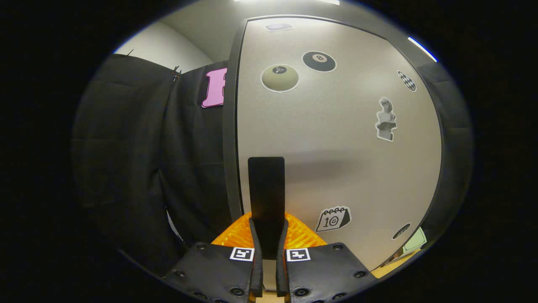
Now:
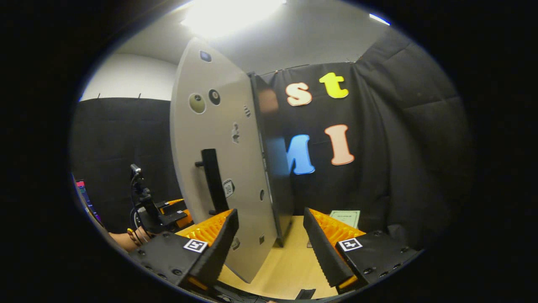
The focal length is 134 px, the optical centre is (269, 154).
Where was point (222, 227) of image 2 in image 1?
on the gripper
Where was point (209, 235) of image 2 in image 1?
on the gripper
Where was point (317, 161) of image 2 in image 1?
hidden
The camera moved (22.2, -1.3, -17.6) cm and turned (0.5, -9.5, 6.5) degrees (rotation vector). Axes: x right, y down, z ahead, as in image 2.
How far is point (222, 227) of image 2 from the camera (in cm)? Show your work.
Same point in image 1: it moves with the camera, so can't triangulate
Estimated depth: about 10.0 cm
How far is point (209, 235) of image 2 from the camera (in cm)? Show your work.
Same point in image 1: it moves with the camera, so can't triangulate
Estimated depth: about 8.3 cm
